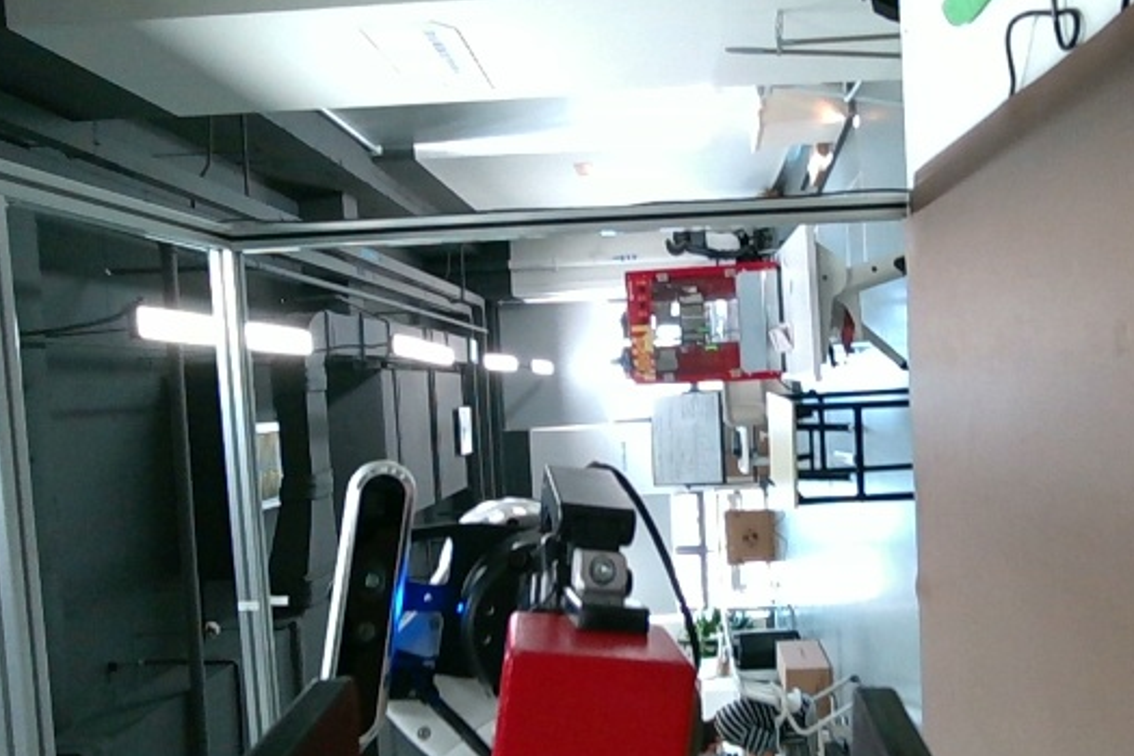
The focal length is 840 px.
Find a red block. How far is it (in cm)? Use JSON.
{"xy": [598, 705], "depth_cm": 27.4}
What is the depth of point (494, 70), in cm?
323.1
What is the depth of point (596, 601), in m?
0.313
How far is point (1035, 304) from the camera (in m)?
0.928
